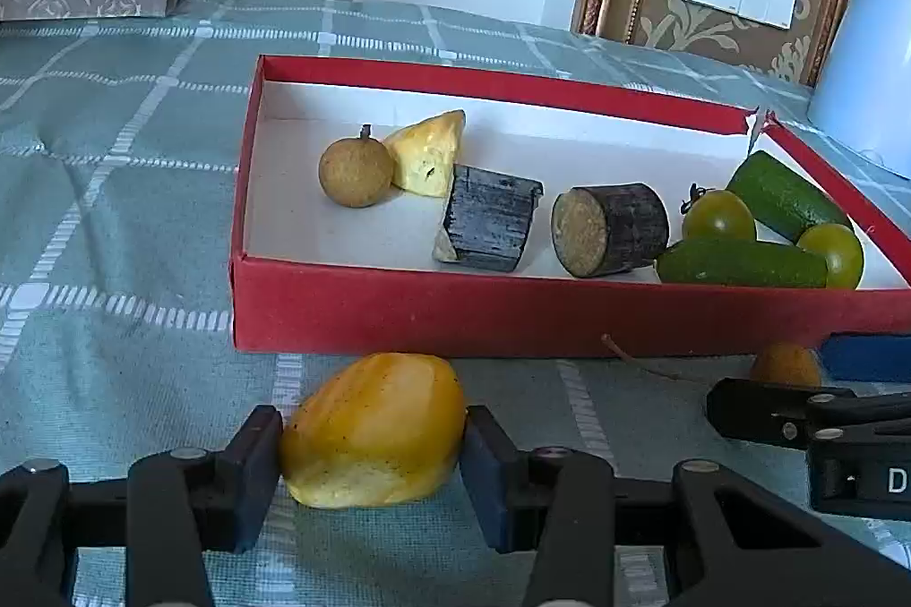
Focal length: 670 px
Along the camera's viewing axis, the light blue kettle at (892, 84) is 457 millimeters out.
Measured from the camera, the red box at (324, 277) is 181 millimeters away.
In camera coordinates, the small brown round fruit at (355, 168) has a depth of 258 millimeters.
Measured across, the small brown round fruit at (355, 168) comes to 30 millimeters.
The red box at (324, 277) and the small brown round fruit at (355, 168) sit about 87 millimeters from each other.
